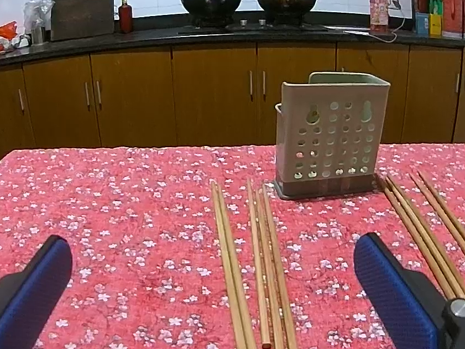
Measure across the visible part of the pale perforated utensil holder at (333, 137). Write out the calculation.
Actual span ≈ 16.1 cm
Edge pixels: (328, 196), (334, 72)
Apparent span = √((334 − 328)² + (196 − 72)²) = 124 px
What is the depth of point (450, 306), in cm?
6.5
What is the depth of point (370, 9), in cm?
188.5
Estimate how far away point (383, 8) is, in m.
1.845
